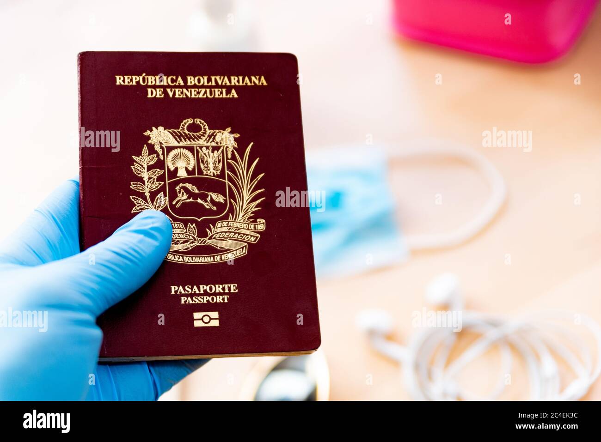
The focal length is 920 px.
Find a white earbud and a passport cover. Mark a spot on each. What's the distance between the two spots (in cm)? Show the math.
White earbud: at (444, 291), depth ≈ 49.3 cm
Passport cover: at (207, 200), depth ≈ 40.8 cm
Offset across the image ≈ 12.7 cm
Depth offset = 49.3 - 40.8 = 8.5 cm
Distance = √(offset across the image² + depth offset²) = √(12.7² + 8.5²) = 15.3 cm
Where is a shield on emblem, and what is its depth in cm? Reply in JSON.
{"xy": [196, 181], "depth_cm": 40.7}
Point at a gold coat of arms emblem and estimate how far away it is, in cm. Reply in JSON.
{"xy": [200, 191], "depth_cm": 40.8}
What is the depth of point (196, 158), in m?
0.41
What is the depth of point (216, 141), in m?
0.41
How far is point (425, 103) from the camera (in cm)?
55.9
